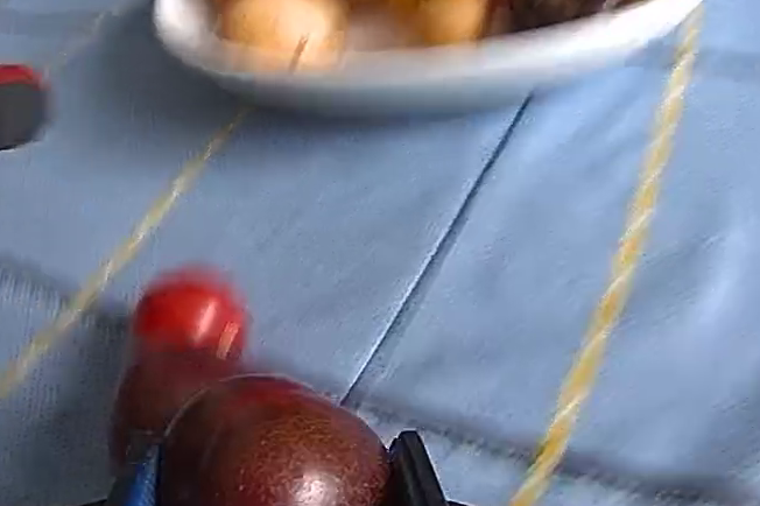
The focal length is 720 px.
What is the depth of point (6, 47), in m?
0.426
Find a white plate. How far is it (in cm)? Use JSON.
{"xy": [381, 77], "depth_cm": 20.7}
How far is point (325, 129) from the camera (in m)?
0.259
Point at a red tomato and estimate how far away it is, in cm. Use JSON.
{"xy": [188, 309], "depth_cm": 18.5}
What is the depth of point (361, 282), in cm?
20.6
